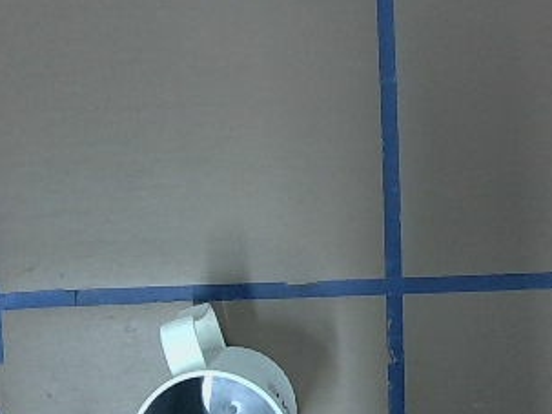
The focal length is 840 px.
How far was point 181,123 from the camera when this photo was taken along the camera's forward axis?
1.645ft

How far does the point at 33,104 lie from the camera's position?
19.93 inches

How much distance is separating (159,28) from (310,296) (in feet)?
0.588

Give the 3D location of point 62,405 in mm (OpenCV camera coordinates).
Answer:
(-127, 119, 506)

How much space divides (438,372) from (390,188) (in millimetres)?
113

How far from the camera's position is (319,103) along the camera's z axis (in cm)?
49.7

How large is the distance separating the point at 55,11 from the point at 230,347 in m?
0.219

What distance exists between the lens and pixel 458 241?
19.38 inches

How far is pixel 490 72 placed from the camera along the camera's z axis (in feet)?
1.611

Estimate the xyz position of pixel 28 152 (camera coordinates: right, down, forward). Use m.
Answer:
(-0.145, -0.032, 0.506)

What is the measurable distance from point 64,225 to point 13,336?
0.240 feet

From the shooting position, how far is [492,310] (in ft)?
1.611

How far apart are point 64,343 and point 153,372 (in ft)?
0.183

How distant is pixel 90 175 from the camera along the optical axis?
0.505m

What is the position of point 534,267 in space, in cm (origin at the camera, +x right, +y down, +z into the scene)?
(15.2, 3.5, 49.0)

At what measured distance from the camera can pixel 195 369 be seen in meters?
0.418

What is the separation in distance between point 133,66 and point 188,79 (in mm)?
33

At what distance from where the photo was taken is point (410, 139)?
1.620 feet
